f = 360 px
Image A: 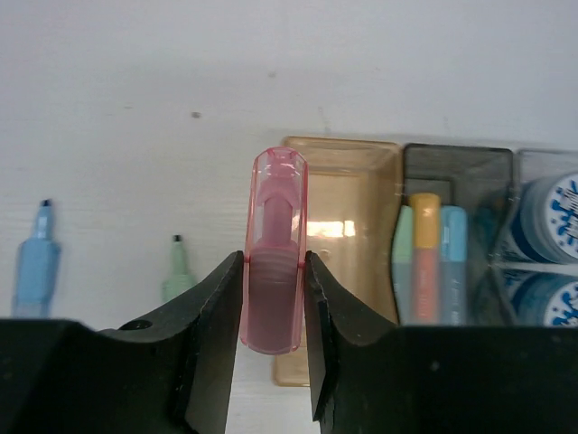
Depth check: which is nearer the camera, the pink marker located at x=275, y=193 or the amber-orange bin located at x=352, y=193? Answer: the pink marker
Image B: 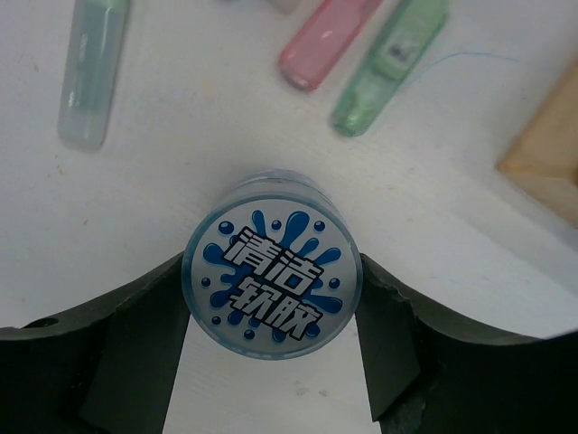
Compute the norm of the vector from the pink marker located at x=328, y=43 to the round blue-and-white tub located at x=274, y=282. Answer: 138 mm
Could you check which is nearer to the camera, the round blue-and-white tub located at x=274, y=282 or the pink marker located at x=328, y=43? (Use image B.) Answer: the round blue-and-white tub
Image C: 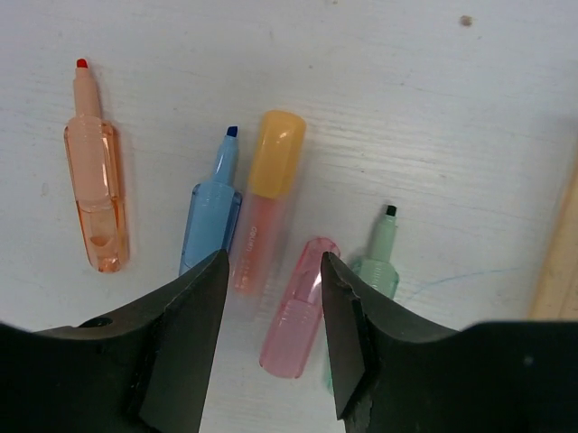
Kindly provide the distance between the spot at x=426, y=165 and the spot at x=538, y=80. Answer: 73 mm
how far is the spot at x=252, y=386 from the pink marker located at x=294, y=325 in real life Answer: 54 mm
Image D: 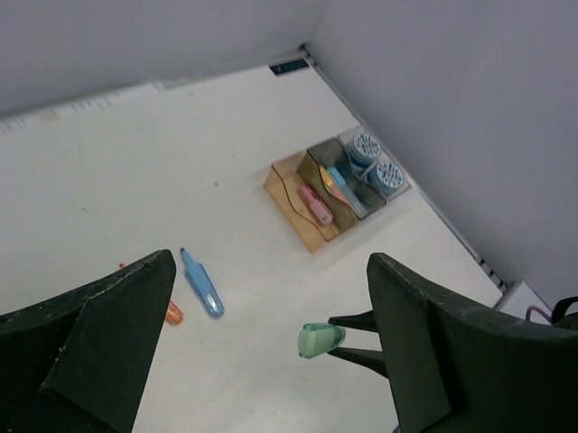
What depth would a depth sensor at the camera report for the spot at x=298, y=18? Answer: 794 mm
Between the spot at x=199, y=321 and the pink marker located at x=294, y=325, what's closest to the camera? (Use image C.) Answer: the spot at x=199, y=321
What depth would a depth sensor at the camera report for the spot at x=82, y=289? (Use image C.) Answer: 214 mm
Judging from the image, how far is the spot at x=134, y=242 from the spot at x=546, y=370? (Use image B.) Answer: 214 mm
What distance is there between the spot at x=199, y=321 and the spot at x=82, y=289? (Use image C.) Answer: 148 mm
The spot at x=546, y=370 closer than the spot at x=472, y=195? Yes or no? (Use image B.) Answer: yes
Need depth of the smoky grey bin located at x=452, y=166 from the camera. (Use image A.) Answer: 245 mm
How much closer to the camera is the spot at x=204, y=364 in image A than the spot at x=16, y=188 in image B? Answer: 130 mm
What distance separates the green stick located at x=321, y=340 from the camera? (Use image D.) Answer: 281 mm
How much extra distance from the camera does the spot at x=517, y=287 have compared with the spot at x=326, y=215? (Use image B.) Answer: 117 mm
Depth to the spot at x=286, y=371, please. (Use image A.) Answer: 232 mm
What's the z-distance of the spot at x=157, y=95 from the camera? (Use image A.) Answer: 292 mm
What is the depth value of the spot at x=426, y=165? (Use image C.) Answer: 196 mm
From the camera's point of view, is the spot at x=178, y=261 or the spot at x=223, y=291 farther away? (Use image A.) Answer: the spot at x=178, y=261
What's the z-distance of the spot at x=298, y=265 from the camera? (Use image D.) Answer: 598 mm
